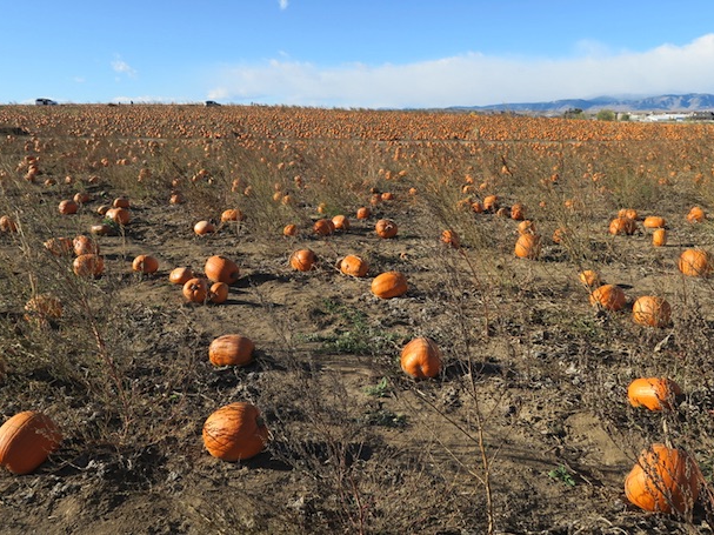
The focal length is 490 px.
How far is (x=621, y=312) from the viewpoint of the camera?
4474 millimetres

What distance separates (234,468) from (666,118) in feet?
201

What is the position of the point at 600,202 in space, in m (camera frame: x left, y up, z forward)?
(-4.62, 1.23, 9.29)

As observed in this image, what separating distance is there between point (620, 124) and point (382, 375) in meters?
31.8

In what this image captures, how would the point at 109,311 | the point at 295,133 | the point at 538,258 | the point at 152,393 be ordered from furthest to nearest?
the point at 295,133 > the point at 538,258 > the point at 152,393 > the point at 109,311

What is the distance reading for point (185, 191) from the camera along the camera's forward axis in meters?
8.75

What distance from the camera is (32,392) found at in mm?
3538

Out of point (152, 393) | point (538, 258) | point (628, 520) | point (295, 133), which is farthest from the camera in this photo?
point (295, 133)

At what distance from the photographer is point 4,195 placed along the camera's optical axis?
3.18 meters

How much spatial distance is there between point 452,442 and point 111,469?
2.03m

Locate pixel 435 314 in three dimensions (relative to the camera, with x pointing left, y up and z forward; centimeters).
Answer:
(-77, -46, 476)

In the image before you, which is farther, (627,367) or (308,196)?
(308,196)

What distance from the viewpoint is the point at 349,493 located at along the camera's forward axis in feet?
8.15

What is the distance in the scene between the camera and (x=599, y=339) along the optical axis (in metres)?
4.17

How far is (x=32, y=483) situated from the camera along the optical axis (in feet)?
9.15

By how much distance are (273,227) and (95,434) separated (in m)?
4.37

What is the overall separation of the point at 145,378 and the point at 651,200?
9045mm

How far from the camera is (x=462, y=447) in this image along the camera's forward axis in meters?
2.99

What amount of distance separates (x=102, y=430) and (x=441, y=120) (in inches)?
1169

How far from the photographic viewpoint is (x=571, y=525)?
2.41 metres

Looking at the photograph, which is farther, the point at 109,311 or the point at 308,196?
the point at 308,196

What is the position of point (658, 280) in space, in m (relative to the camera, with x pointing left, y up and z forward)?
(-3.12, -0.13, 5.06)

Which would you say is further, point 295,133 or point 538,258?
point 295,133
